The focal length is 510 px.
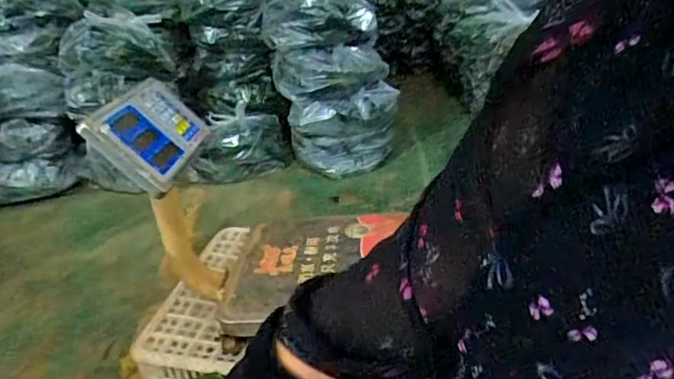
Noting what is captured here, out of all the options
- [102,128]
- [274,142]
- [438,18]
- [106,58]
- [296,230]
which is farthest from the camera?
[438,18]

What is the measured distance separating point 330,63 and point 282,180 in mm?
425

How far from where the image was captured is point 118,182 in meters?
0.761

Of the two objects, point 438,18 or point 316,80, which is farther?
point 438,18

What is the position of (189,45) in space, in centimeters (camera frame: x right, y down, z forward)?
(-55.7, -54.3, 193.1)

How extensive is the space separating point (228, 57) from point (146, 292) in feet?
3.470

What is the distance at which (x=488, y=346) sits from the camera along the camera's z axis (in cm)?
26.5

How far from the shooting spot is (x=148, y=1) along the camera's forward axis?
2.039m

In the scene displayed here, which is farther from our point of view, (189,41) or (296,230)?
(189,41)

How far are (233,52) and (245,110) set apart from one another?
0.290 m

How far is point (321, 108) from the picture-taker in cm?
172.9

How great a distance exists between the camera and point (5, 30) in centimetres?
169.0

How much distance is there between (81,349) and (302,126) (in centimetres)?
95.3

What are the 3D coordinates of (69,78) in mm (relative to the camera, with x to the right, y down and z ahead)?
(-866, -359, 1648)

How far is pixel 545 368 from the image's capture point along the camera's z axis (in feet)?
0.752

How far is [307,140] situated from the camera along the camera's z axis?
1758 millimetres

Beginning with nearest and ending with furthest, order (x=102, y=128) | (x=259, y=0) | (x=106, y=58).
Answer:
1. (x=102, y=128)
2. (x=106, y=58)
3. (x=259, y=0)

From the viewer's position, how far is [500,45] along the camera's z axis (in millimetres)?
1806

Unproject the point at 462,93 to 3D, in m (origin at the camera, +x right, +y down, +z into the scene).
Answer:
(0.494, -0.379, 2.009)

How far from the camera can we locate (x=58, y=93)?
167.7 cm

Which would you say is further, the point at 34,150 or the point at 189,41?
the point at 189,41

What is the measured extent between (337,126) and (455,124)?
57.2 cm

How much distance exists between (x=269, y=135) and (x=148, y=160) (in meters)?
1.128
